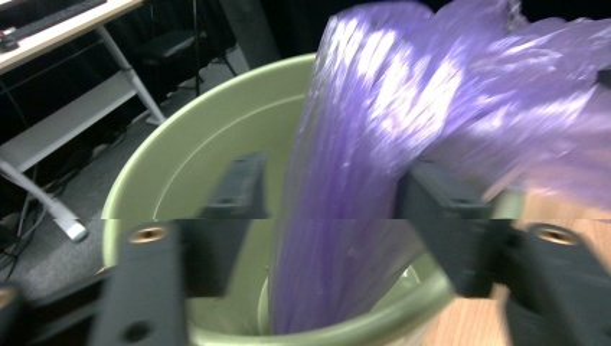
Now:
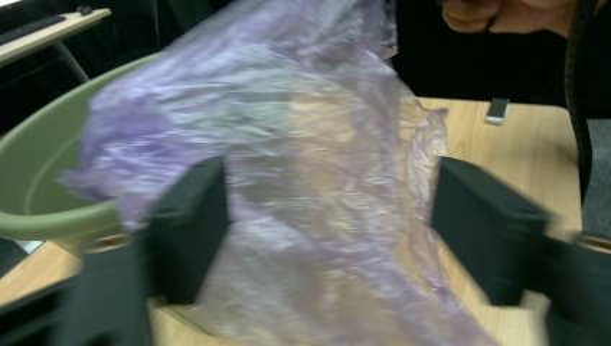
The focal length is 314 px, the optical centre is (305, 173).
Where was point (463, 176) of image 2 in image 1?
on the gripper
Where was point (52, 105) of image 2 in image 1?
[161, 130]
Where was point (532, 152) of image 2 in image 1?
out of view
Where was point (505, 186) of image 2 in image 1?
on the gripper
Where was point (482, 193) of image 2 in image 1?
on the gripper
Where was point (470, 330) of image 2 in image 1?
out of view
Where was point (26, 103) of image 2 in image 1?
[69, 86]
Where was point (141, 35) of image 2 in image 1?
[178, 17]
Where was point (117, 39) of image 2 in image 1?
[154, 21]
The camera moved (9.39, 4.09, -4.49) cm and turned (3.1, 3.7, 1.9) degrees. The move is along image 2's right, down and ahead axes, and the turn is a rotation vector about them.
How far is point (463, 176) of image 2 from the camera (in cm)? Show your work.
Same point in image 1: it moves with the camera, so can't triangulate
Estimated depth: about 8.3 cm
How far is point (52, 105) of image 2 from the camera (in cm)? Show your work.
Same point in image 1: (161, 130)
Lens distortion: small
Without the rotation = (161, 130) rotated by (-3.1, -3.7, -1.9) degrees = (135, 151)
Shift in x = 135 - 52 = 83 px
Pixels from centre = 135 - 305 = -170 px
Depth = (focal length * move right - pixels from centre * move ahead) / shift = (314 * 9.39 - (-170) * (-4.49)) / 83 = (2948.46 - 763.3) / 83 = 2185.16 / 83 = 26.3 cm
